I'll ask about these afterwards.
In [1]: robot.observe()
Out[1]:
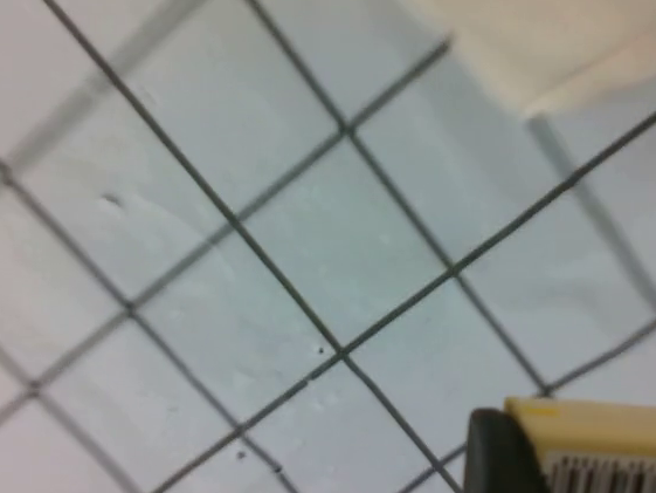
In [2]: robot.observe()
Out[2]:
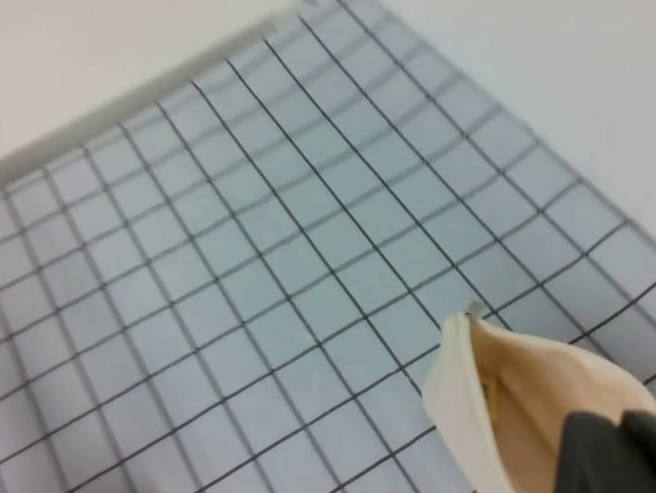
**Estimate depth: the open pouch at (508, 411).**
17.3 inches

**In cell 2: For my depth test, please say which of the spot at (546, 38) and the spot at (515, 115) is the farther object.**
The spot at (515, 115)

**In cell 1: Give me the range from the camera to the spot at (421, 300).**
8.4 inches

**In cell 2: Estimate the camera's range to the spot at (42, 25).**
25.1 inches

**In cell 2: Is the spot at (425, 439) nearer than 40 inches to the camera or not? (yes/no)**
Yes

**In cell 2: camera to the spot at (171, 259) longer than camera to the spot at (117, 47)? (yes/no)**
No

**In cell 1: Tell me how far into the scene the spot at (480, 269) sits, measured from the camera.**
8.3 inches

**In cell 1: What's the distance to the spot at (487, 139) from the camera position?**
7.9 inches

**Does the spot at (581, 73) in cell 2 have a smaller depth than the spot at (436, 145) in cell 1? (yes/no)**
No

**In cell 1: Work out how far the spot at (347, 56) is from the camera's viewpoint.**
7.6 inches

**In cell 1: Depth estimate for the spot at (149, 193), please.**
8.1 inches

